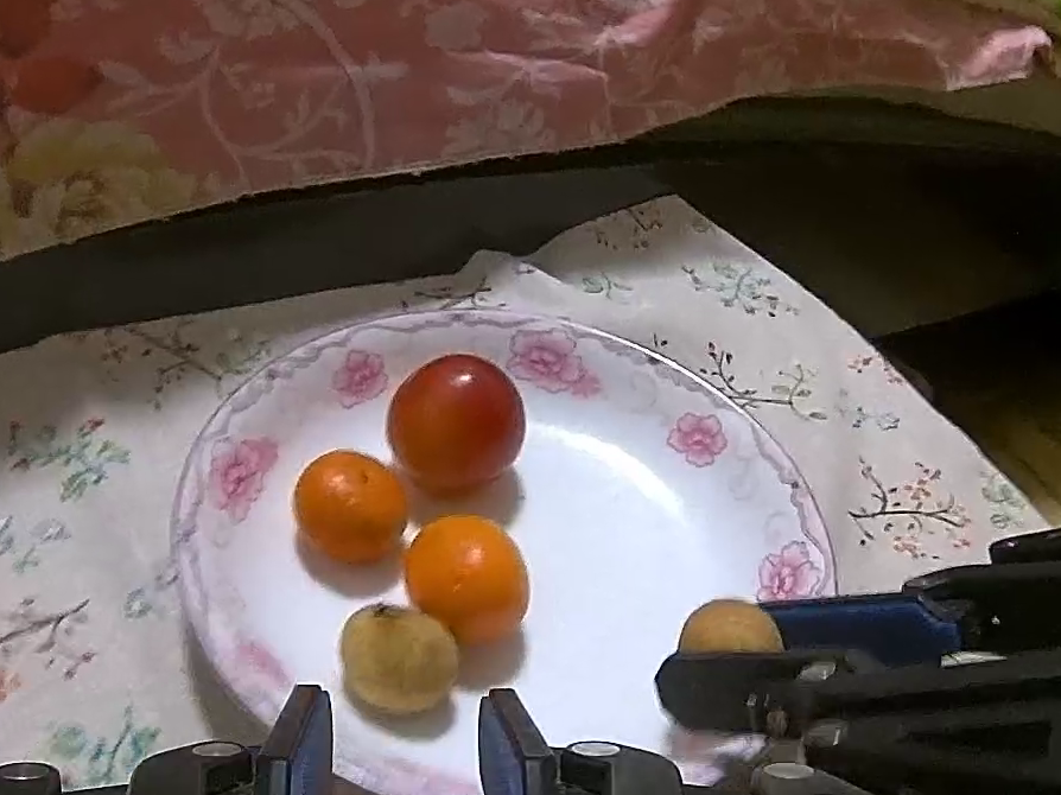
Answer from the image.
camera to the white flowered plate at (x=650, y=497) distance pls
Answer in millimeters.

277 millimeters

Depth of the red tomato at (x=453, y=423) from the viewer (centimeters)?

25.4 centimeters

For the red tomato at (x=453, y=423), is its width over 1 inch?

Yes

